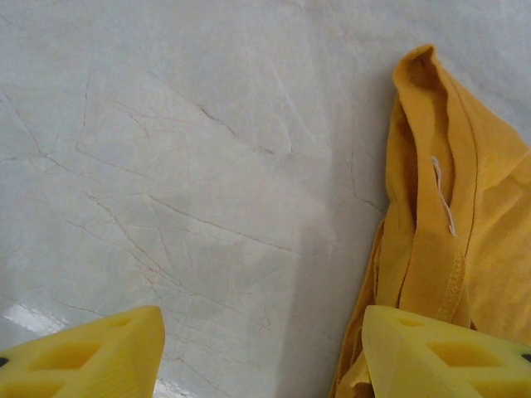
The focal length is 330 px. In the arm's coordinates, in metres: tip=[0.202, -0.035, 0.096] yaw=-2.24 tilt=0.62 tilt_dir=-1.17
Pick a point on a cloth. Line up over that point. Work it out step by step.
Cloth: at (487, 215)
Spot straight below the gripper: (212, 279)
Error right in the picture ≈ 0.162 m
Error up in the picture ≈ 0.032 m
Picture right, in the arm's axes = (cos(yaw), sin(yaw)) = (cos(-2.24), sin(-2.24)) = (-0.620, -0.784)
Picture up, in the arm's axes = (-sin(yaw), cos(yaw)) = (0.784, -0.620)
Move = error right * picture right + error up * picture up = 0.162 * (-0.620, -0.784) + 0.032 * (0.784, -0.620) = (-0.075, -0.147) m
Target = tip + move = (0.202, -0.035) + (-0.075, -0.147) = (0.127, -0.182) m
Length of the move = sqrt((-0.075)^2 + (-0.147)^2) = 0.165 m
Lined up to begin with (within 0.02 m)? 0.165 >= 0.02, so no
